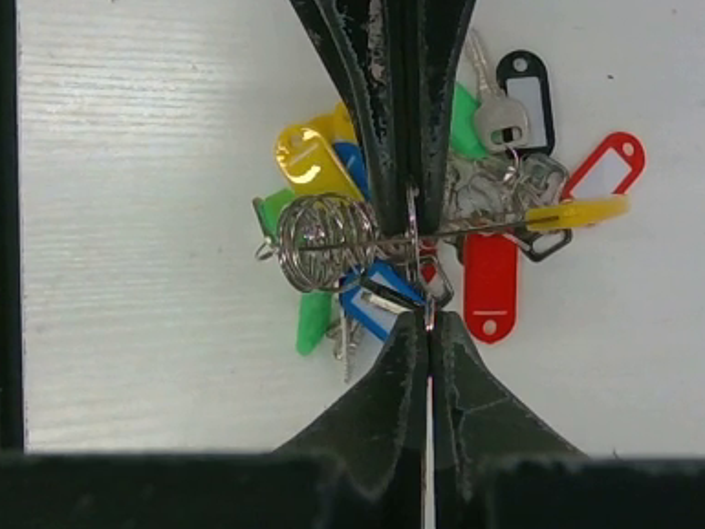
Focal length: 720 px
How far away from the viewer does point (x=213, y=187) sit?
About 27.6 cm.
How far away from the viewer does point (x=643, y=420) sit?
About 29.7 cm.
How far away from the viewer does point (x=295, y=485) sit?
About 3.4 cm.
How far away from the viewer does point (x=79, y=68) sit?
About 27.1 cm.
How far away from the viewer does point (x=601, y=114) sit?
About 29.7 cm.
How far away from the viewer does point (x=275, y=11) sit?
About 28.0 cm.
